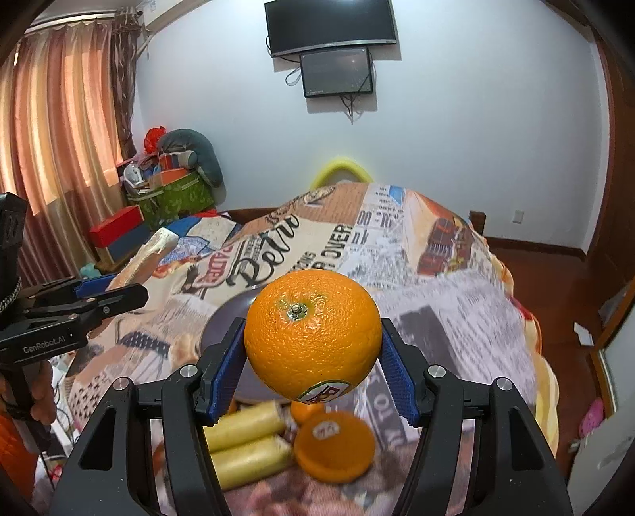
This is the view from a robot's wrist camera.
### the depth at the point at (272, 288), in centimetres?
10.4 cm.

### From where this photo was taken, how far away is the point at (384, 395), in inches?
8.6 in.

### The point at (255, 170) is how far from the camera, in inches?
62.3 in.

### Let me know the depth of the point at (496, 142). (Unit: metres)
1.023 m.

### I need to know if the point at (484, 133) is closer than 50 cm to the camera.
Nope.

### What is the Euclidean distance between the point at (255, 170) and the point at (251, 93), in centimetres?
54.8 cm.

